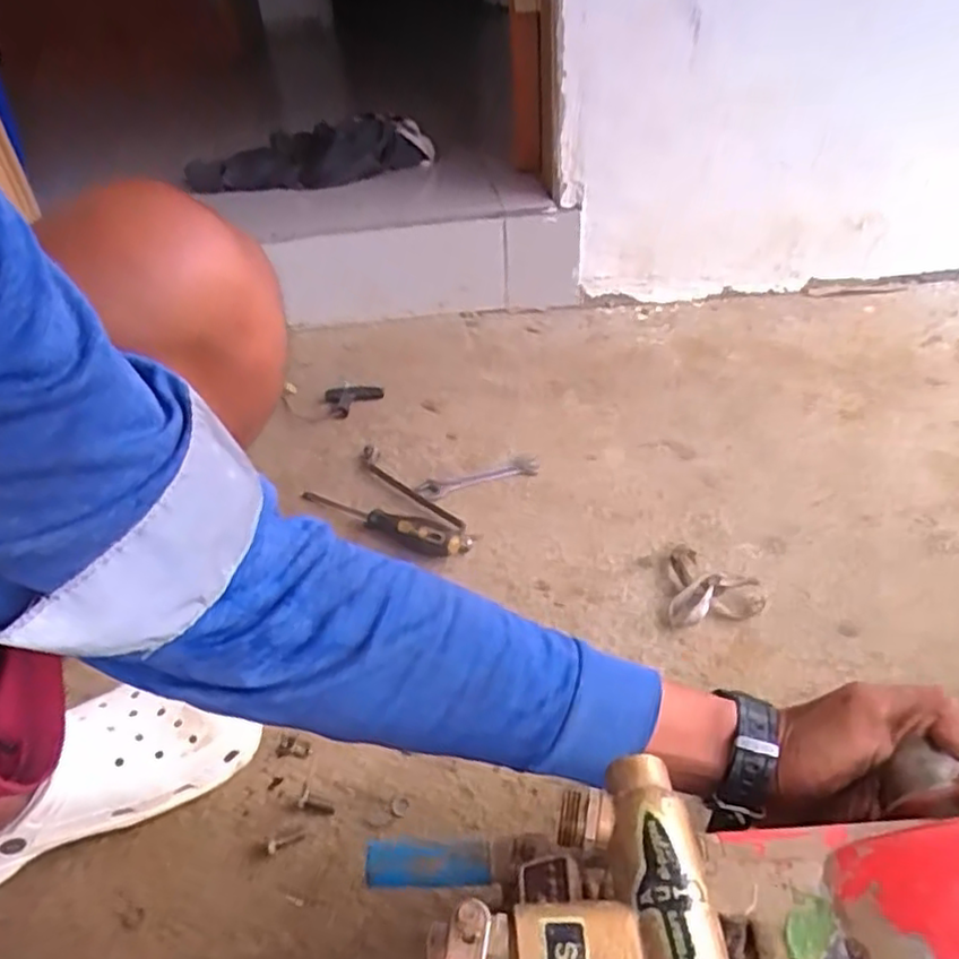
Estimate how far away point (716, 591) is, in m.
0.713
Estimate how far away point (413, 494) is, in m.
0.841
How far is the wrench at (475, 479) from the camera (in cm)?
87.2
